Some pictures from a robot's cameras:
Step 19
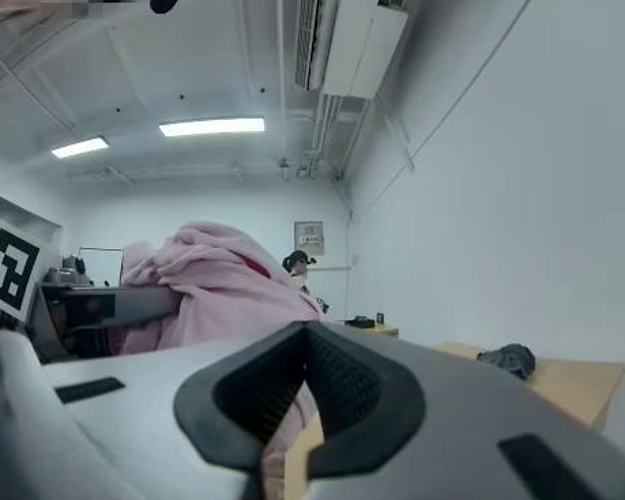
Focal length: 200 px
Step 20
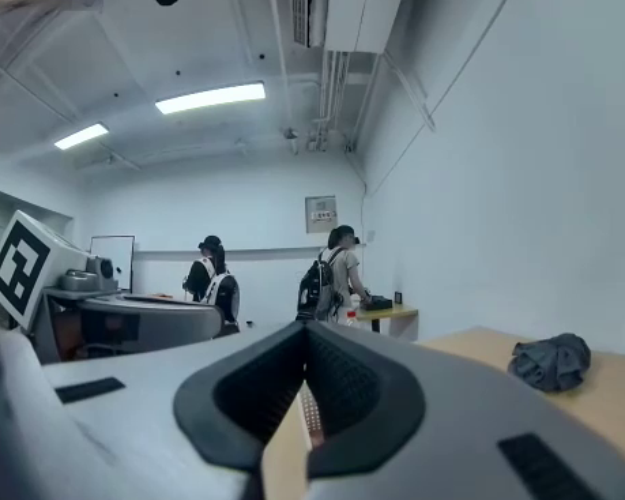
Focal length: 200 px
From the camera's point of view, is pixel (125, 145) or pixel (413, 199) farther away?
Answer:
pixel (125, 145)
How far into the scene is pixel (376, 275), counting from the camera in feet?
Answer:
approx. 9.4 ft
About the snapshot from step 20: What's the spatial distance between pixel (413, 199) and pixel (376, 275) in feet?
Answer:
approx. 4.6 ft
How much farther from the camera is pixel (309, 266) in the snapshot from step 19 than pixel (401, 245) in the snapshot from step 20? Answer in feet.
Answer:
3.9 ft
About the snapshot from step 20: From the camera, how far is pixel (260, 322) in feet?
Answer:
approx. 9.9 ft
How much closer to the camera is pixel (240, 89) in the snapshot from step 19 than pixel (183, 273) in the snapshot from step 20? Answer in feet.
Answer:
3.1 ft
